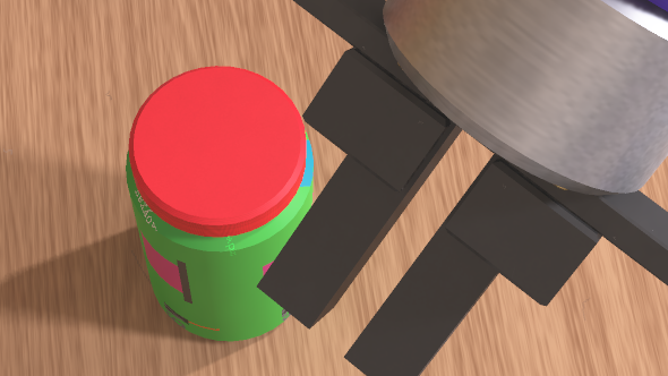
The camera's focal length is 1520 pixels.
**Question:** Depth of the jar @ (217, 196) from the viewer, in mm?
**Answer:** 548 mm

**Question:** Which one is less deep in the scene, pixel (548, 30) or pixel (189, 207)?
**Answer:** pixel (548, 30)

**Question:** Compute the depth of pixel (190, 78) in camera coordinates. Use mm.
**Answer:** 568 mm

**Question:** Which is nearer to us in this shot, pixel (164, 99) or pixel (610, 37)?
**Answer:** pixel (610, 37)

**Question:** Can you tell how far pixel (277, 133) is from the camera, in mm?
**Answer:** 559 mm

